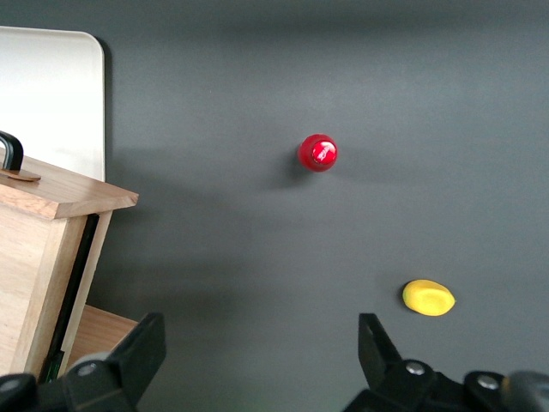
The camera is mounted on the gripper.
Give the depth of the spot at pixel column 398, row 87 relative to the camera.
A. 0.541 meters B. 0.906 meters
A
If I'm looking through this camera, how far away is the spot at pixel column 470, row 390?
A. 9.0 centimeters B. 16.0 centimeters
A
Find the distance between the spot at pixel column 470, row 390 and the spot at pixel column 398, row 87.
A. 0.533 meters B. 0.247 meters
A
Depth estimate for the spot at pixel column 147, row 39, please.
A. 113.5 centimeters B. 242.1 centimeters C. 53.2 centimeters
C
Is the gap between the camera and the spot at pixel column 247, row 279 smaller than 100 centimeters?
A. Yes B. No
A
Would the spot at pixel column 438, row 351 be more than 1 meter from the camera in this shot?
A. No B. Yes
A
